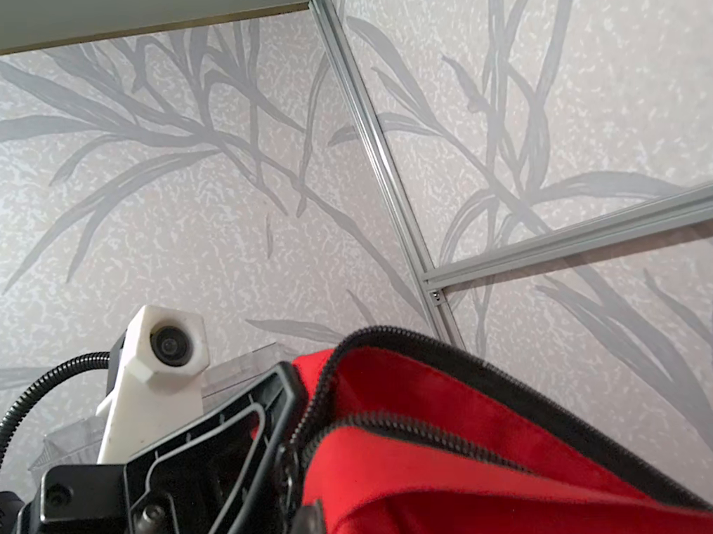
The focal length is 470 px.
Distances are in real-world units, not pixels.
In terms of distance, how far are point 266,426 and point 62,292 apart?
67.7 cm

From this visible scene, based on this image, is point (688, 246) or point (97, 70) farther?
point (97, 70)

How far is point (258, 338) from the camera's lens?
2.546 ft

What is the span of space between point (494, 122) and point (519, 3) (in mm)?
142

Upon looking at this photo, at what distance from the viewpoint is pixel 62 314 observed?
668mm

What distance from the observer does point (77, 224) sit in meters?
0.693

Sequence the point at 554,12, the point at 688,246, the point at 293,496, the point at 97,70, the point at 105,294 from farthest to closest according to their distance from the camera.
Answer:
the point at 97,70 → the point at 105,294 → the point at 554,12 → the point at 688,246 → the point at 293,496

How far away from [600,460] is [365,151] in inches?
32.73

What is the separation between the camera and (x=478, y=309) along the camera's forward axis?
83.2cm

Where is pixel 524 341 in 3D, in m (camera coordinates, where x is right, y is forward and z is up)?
(0.258, 0.762, -0.108)

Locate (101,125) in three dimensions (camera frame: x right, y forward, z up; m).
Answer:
(-0.411, 0.728, 0.212)

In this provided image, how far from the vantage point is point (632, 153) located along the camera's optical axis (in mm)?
535

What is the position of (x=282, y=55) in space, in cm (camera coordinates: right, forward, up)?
(-14.4, 87.6, 37.4)

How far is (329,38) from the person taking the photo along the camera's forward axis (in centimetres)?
90.3

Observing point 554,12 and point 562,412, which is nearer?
point 562,412

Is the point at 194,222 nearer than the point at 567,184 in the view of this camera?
No

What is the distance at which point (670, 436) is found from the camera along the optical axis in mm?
605

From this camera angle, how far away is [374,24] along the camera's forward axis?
824 millimetres

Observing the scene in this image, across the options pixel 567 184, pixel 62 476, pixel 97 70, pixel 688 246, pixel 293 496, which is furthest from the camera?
pixel 97 70

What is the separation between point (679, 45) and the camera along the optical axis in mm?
466

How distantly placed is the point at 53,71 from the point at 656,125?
82.7cm

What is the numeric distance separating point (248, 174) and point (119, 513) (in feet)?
2.325

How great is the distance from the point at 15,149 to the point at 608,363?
0.886m
